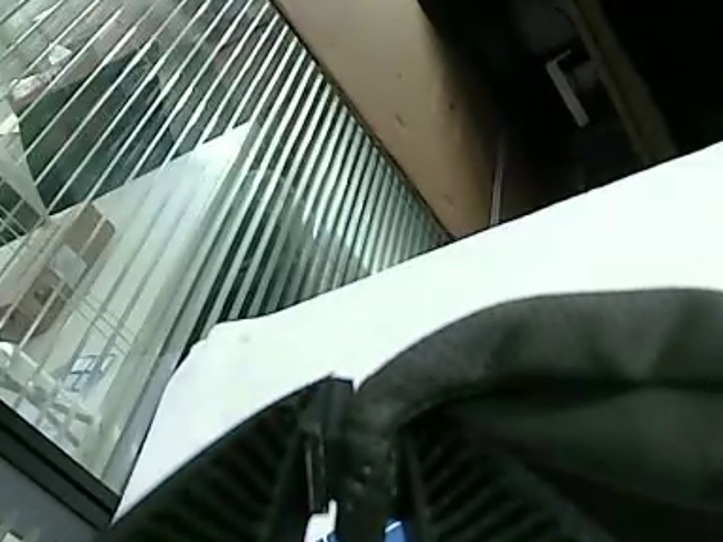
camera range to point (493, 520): 10 centimeters.
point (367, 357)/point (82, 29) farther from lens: Point (82, 29).
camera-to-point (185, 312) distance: 109 centimeters.
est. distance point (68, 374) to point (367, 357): 44 centimeters.
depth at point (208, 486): 10 centimeters.
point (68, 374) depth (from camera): 94 centimeters.
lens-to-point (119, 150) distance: 111 centimeters.
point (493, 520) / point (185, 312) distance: 102 centimeters.
